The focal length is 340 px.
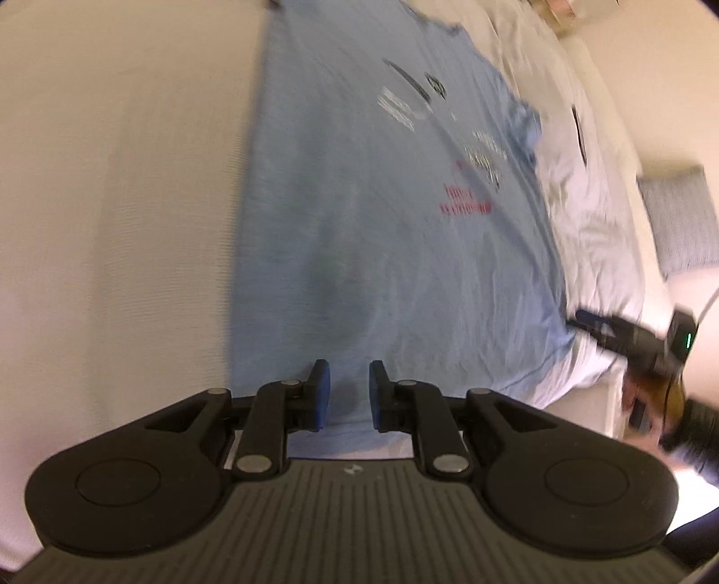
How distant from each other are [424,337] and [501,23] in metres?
0.822

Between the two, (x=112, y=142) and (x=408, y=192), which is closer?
(x=112, y=142)

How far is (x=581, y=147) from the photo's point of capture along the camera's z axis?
1.913 feet

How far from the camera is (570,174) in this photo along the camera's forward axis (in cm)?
56.5

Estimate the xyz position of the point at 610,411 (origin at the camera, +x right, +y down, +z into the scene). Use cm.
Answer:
(77.5, 36.5, 74.4)

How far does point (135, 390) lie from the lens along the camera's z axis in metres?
0.110

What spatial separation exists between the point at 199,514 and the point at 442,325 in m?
0.204

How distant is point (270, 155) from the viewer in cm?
15.7

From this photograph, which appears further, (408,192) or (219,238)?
(408,192)

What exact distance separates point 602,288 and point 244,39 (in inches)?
33.13

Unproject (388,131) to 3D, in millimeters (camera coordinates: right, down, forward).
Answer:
(23, -115, 219)

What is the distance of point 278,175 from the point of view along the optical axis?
0.520 ft

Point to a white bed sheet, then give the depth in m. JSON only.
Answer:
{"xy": [112, 224], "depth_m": 0.114}

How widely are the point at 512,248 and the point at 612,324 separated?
220 millimetres

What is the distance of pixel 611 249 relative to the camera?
2.274 ft

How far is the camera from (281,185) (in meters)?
0.159

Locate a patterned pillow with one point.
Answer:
(683, 220)

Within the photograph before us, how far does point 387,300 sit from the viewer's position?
19.6cm

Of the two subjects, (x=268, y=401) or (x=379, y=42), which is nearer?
(x=268, y=401)

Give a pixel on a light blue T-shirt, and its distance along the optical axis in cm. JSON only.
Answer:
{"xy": [359, 215], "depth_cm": 18.9}
